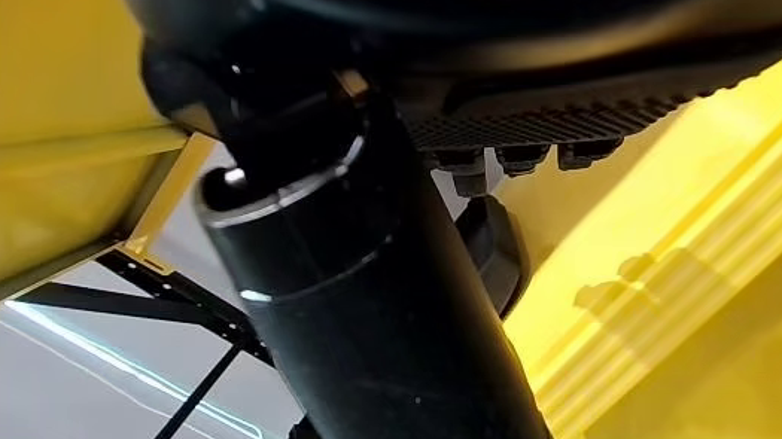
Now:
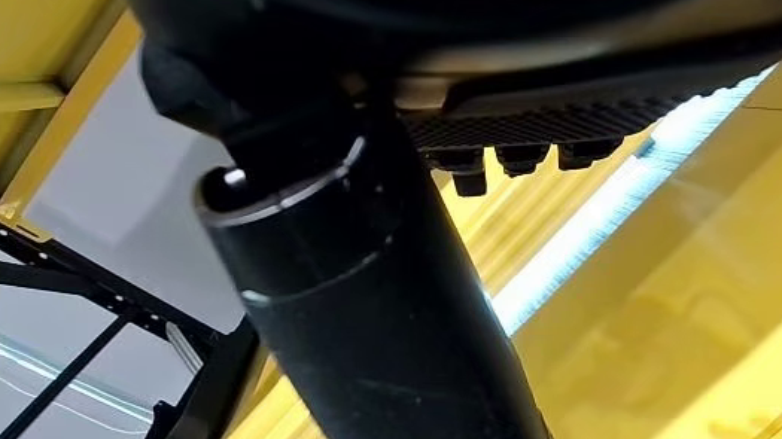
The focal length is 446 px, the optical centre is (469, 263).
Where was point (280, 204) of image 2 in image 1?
on the gripper
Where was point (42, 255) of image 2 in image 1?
[165, 286]
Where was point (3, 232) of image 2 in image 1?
[132, 266]
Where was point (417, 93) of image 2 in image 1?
on the gripper
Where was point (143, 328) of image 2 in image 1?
[253, 355]
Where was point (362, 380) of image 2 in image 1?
on the gripper
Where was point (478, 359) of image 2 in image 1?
on the gripper
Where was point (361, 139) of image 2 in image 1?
on the gripper
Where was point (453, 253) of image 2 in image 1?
on the gripper
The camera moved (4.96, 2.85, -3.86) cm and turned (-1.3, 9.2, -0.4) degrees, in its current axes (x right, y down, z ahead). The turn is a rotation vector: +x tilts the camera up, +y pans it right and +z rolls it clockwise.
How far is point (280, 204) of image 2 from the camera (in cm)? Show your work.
Match in image 1: it moves with the camera, so can't triangulate
Depth: about 5.4 cm
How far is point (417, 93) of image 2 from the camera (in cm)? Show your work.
Match in image 1: it moves with the camera, so can't triangulate
Depth: about 6.3 cm
